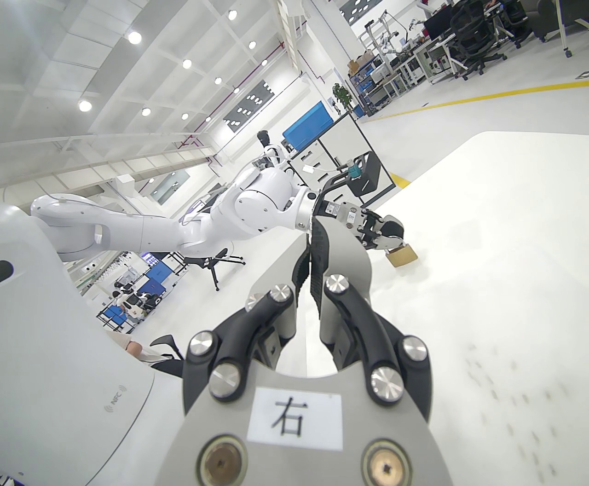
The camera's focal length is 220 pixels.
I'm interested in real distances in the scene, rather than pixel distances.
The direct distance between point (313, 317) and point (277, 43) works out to 736 cm.
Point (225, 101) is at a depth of 594 cm.
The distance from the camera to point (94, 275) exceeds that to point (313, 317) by 407 cm.
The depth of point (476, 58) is 285 cm.
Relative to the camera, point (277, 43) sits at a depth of 568 cm.
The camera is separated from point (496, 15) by 250 cm.
